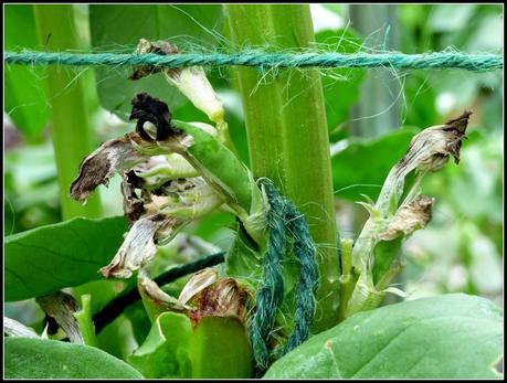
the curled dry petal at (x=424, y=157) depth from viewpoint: 23.5cm
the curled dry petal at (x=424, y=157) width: 0.7cm
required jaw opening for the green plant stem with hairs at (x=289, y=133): 1.4cm
